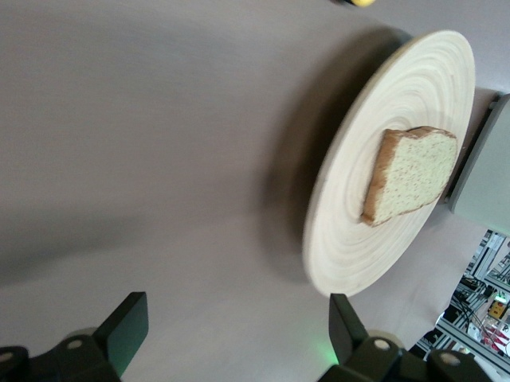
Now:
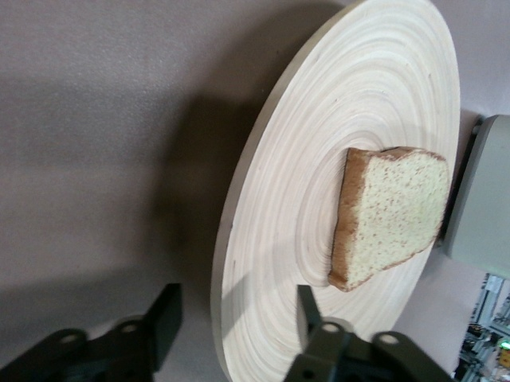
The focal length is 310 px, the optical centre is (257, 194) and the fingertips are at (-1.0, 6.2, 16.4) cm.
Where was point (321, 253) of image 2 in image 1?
[358, 200]
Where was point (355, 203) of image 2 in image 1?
[386, 167]
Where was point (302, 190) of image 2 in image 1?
[353, 158]
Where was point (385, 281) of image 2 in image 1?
[399, 223]
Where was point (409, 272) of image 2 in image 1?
[417, 219]
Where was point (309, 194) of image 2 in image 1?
[357, 161]
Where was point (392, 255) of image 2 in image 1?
[406, 205]
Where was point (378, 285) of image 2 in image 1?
[393, 226]
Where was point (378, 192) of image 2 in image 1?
[403, 160]
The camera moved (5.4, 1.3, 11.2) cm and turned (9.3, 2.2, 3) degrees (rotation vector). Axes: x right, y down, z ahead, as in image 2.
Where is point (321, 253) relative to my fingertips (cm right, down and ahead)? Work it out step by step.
In image 1: (358, 200)
Lens distortion: small
Without the rotation = (358, 200) rotated by (-9.3, -2.2, -3) degrees = (348, 246)
Disparity in x = 348 - 321 = 27 px
Pixels from centre = 348 - 257 = 91 px
Depth = (focal length * move right - pixels from centre * move ahead) / disparity = (310 * 5.4 - 91 * 11.2) / 27 = (1674 - 1019.2) / 27 = 654.8 / 27 = 24.3 cm
Right of the camera = (x - centre x) * depth / focal length = (321 - 257) * 24.3 / 310 = 5.0 cm
Down from the camera = (y - centre y) * depth / focal length = (253 - 194) * 24.3 / 310 = 4.6 cm
Offset = (right, down, depth) - fingertips = (5.0, 4.6, 24.3) - (-1.0, 6.2, 16.4) = (6.0, -1.6, 7.9) cm
Would closing now pinch that exact spot? no
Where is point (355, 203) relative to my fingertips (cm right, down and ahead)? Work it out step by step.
In image 1: (386, 167)
Lens distortion: small
Without the rotation = (386, 167) rotated by (-9.3, -2.2, -3) degrees = (372, 211)
Disparity in x = 372 - 355 = 17 px
Pixels from centre = 372 - 257 = 115 px
Depth = (focal length * move right - pixels from centre * move ahead) / disparity = (310 * 5.4 - 115 * 11.2) / 17 = (1674 - 1288) / 17 = 386 / 17 = 22.7 cm
Right of the camera = (x - centre x) * depth / focal length = (355 - 257) * 22.7 / 310 = 7.2 cm
Down from the camera = (y - centre y) * depth / focal length = (203 - 194) * 22.7 / 310 = 0.7 cm
Offset = (right, down, depth) - fingertips = (7.2, 0.7, 22.7) - (-1.0, 6.2, 16.4) = (8.2, -5.5, 6.3) cm
Would closing now pinch that exact spot? no
